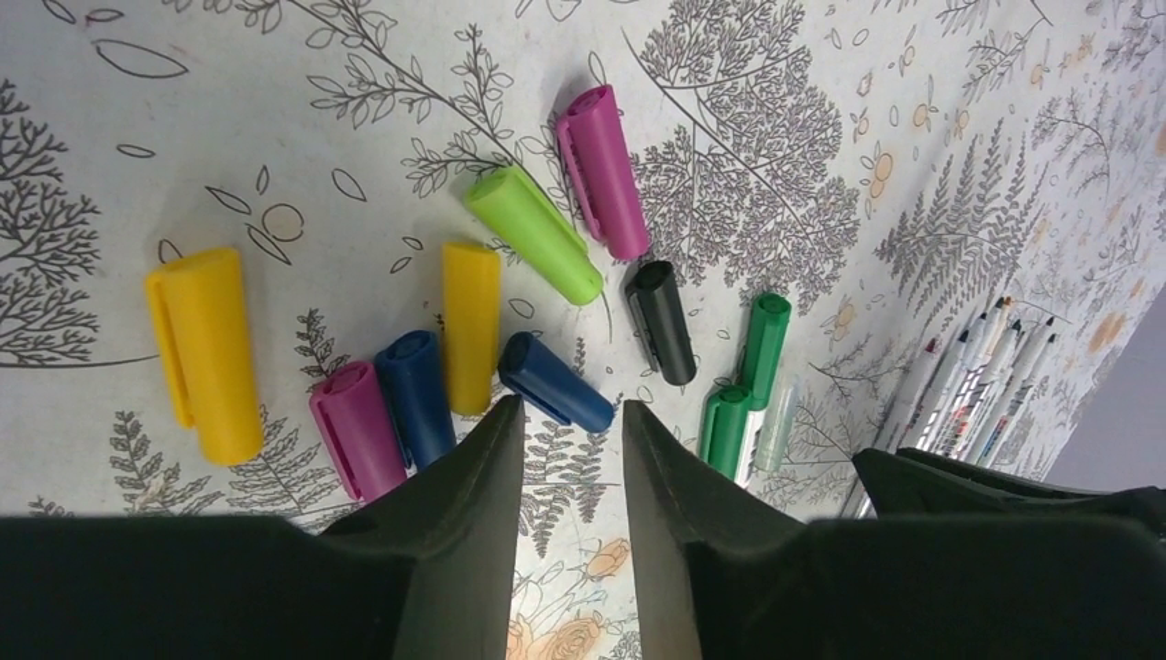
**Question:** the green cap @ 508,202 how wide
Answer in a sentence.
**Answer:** It's about 1.3 centimeters across.

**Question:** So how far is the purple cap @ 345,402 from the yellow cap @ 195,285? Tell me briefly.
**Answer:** Straight line: 3.6 centimeters.

